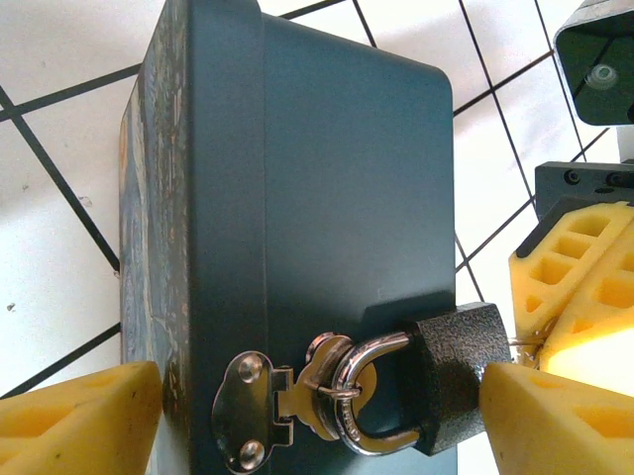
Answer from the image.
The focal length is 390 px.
Prompt: how far do my fingers have to go to hit the blue box at x=327, y=178, each way
(A) right by 0.1 cm, down by 4.6 cm, forward by 1.6 cm
(B) right by 0.1 cm, up by 4.6 cm, forward by 1.6 cm
Response: B

Prompt: The little hasp at x=259, y=410 is to the right of the end effector, true?
(A) No
(B) Yes
Response: A

